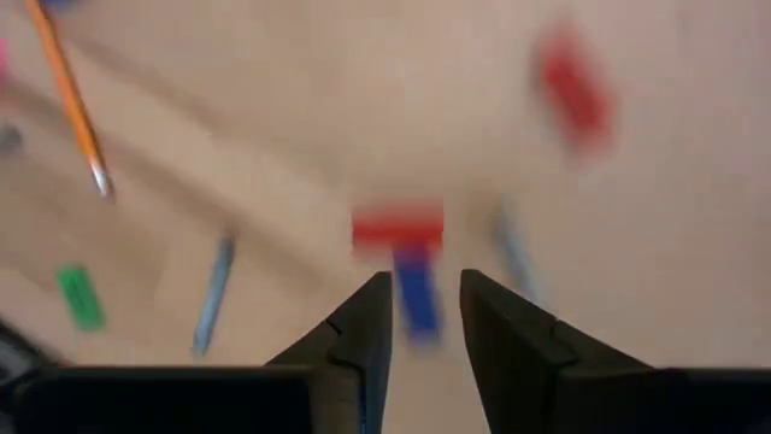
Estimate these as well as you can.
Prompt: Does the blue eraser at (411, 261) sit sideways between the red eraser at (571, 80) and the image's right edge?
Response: no

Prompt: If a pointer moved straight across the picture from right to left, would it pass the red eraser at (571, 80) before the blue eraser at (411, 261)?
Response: yes

